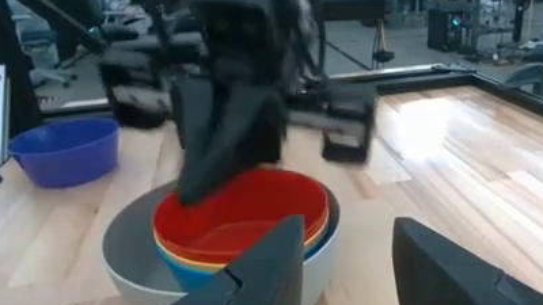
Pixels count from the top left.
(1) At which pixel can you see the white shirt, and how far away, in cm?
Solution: White shirt not visible.
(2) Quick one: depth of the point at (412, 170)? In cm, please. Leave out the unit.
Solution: 49.2
